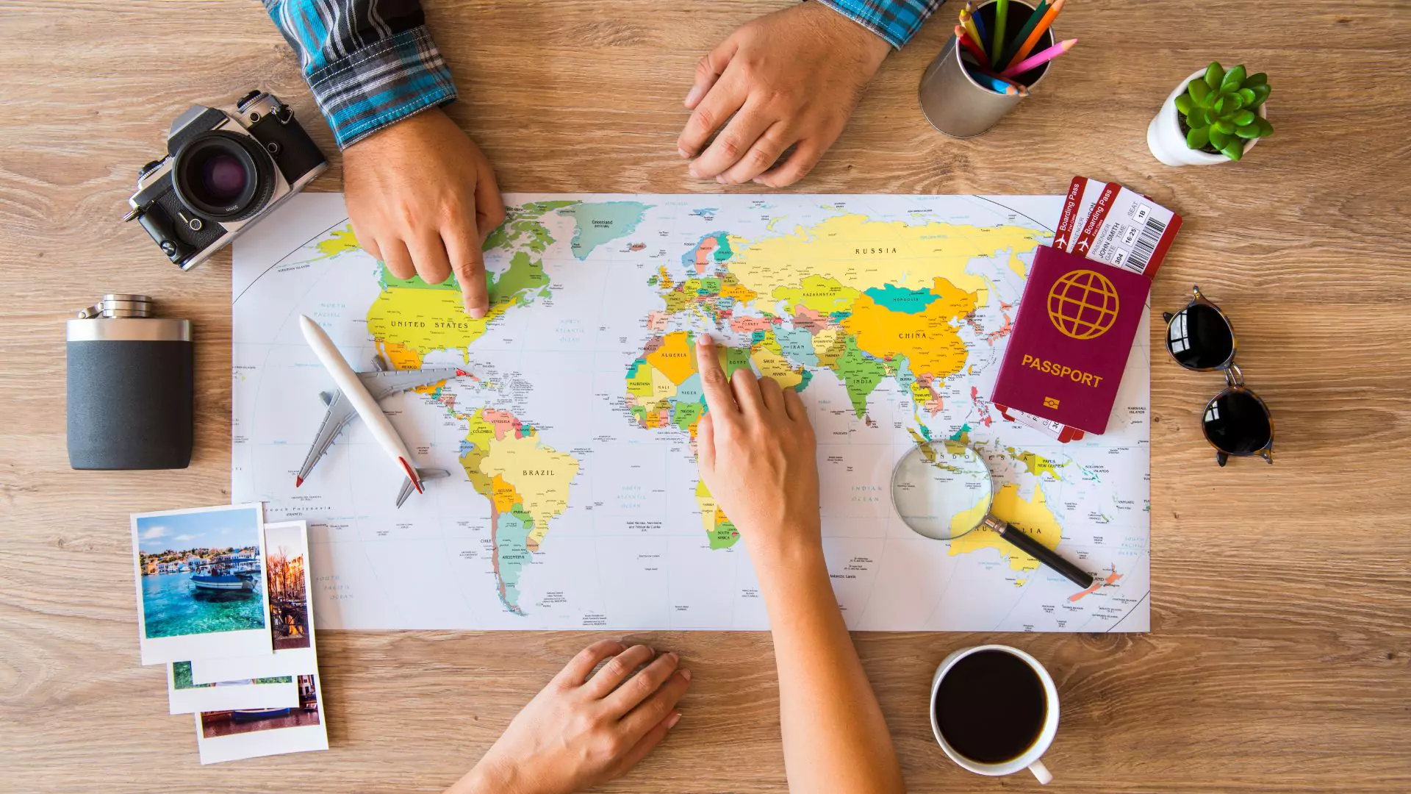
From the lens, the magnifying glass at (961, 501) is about 69 centimeters away.
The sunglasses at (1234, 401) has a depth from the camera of 68 centimeters.
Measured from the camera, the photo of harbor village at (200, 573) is 70 centimeters away.
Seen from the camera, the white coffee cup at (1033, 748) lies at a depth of 64 centimeters.
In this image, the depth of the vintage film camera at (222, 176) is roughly 66 centimeters.
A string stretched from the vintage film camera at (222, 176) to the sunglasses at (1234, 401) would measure 76 centimeters.
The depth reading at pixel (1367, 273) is 69 centimeters.
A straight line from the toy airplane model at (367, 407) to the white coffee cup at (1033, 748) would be 54 centimeters long.
